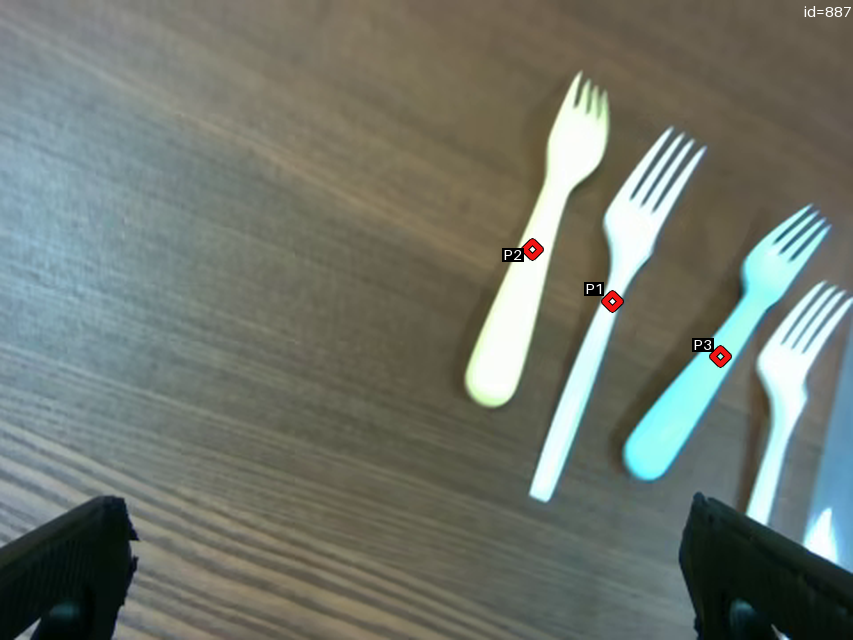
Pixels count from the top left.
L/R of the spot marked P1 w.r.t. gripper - Right
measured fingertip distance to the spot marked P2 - 174 millimeters
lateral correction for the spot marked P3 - Right
